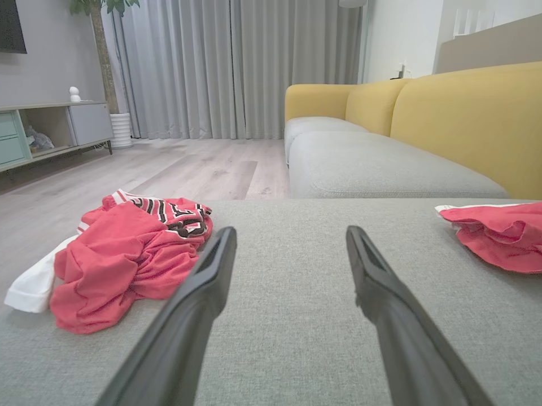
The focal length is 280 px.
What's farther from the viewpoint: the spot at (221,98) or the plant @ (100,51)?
the spot at (221,98)
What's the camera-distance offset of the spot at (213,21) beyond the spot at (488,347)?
approximately 3.24 meters
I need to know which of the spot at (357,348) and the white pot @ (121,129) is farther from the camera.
the white pot @ (121,129)
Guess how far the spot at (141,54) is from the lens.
approximately 3.58 meters
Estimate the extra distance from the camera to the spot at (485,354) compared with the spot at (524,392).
approximately 0.03 meters
